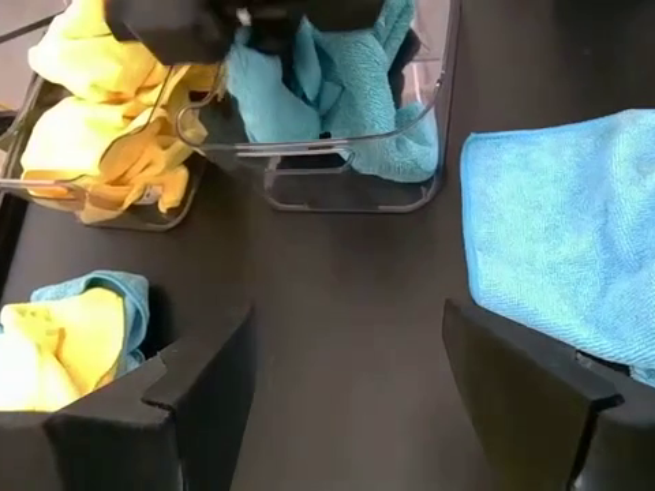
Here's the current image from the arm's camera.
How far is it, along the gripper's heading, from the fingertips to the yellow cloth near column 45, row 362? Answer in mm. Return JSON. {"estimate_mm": 149}
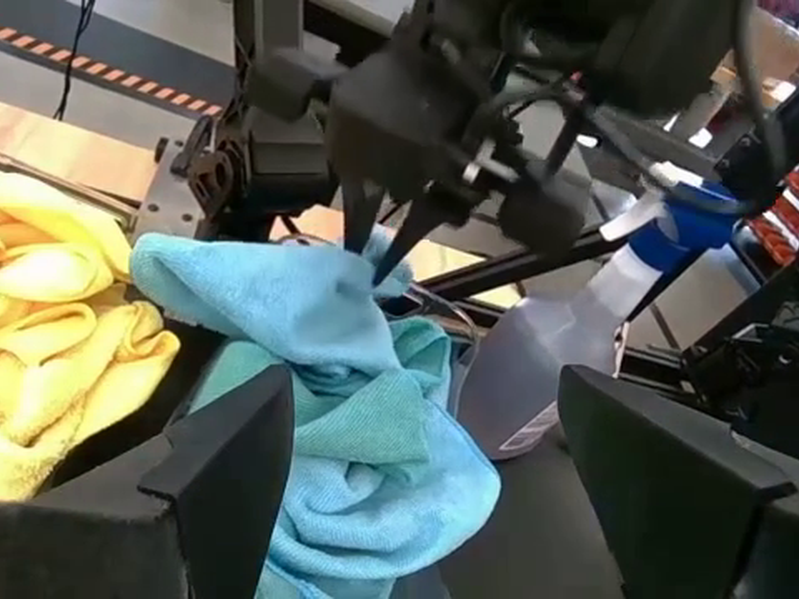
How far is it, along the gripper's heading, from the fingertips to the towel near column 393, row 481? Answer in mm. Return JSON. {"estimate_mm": 143}
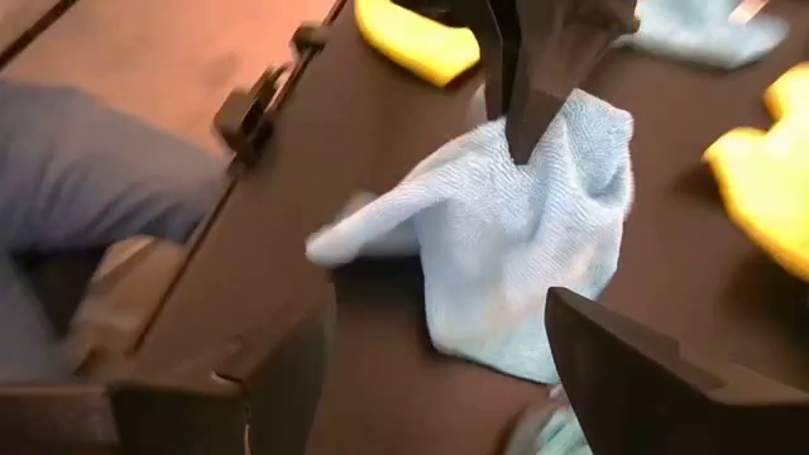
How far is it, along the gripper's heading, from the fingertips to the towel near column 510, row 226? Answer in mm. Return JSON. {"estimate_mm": 107}
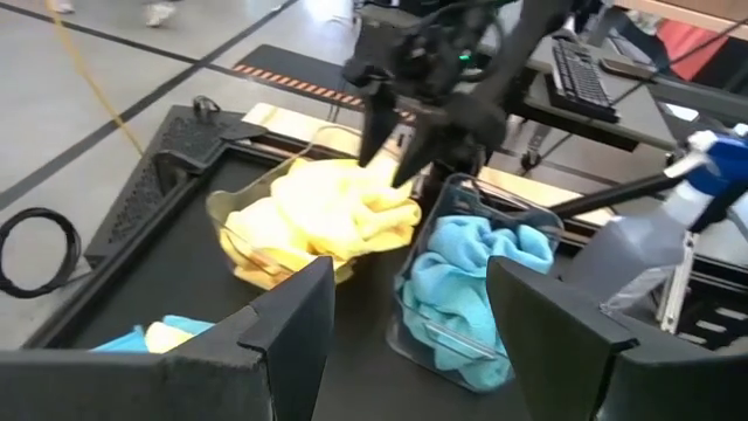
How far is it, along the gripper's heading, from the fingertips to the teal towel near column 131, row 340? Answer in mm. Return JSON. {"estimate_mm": 195}
